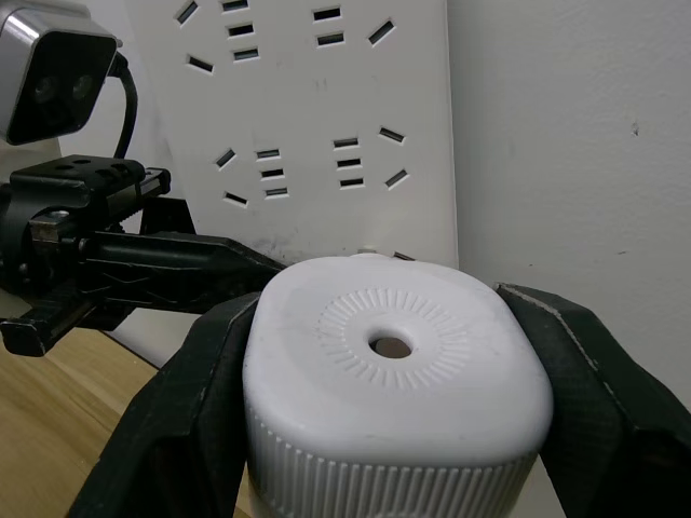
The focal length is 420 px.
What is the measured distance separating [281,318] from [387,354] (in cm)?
2.3

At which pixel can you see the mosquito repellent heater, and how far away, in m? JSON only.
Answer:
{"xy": [391, 373], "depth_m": 0.074}

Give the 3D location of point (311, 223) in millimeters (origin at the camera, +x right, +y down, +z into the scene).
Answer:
(-11, -12, 132)

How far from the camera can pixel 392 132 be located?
11.9 cm

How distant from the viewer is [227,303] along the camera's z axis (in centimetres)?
9.0

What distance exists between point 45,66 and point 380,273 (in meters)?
0.114

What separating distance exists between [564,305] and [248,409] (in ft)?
0.199

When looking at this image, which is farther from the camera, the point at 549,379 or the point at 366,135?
the point at 366,135

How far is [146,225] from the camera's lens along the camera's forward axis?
0.173 meters

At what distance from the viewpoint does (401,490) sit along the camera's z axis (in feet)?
0.208

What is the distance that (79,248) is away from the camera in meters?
0.131

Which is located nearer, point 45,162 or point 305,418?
point 305,418

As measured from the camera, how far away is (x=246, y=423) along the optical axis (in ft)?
0.237

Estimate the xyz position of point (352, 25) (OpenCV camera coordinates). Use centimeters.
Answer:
(0.2, -5.9, 10.3)

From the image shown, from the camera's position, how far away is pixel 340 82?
0.111 metres

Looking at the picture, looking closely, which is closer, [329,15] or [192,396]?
[192,396]

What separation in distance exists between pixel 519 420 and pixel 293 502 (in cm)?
3.8

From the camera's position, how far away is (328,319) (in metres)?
0.086
